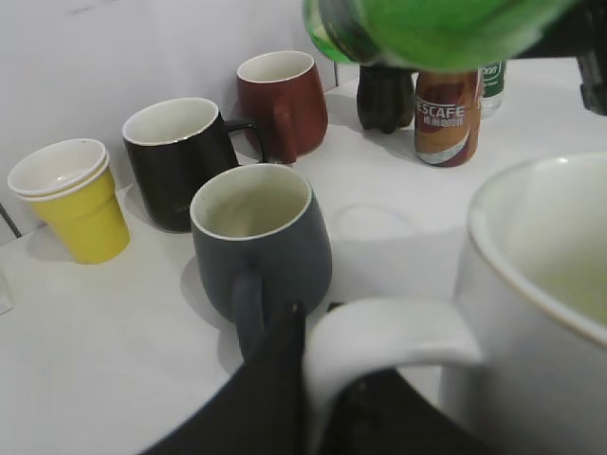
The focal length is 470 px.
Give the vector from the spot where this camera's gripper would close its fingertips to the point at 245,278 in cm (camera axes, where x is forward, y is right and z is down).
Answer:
(13.8, -3.5, 0.1)

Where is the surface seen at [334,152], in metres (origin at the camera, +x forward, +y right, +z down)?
(0.471, 0.031, -0.061)

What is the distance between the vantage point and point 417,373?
27.2cm

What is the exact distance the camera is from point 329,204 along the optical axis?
407 millimetres

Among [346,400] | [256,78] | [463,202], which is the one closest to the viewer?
[346,400]

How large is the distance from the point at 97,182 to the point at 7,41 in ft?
0.444

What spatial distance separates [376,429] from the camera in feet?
0.218

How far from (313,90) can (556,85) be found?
0.275m

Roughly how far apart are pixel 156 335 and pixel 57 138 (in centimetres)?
21.7

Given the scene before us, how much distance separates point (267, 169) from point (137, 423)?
0.171m

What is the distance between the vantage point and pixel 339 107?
1.794 feet

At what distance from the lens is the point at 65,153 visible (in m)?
0.380

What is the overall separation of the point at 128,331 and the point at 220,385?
0.283 ft

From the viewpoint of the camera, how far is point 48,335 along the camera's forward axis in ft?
1.092

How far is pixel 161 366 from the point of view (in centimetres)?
29.9

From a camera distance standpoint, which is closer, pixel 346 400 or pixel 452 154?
pixel 346 400

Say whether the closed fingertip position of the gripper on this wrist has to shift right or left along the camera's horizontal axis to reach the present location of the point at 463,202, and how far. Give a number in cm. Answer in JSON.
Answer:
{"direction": "right", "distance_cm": 12.8}

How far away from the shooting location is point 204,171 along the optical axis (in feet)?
1.230

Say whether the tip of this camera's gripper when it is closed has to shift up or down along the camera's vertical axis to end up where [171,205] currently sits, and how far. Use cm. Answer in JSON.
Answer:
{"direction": "up", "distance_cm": 4.1}

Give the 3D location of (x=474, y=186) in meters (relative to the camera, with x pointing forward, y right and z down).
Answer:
(0.398, 0.146, -0.022)

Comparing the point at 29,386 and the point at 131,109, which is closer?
the point at 29,386

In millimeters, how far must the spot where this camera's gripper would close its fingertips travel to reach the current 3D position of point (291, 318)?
19

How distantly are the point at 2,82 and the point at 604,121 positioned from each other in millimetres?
531

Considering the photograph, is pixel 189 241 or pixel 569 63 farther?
pixel 569 63

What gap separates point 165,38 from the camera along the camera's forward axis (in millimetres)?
445

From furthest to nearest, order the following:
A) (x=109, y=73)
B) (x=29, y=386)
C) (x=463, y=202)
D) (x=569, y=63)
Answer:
(x=569, y=63) → (x=109, y=73) → (x=463, y=202) → (x=29, y=386)

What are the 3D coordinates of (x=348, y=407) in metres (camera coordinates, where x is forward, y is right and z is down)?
(0.073, 0.007, 0.030)
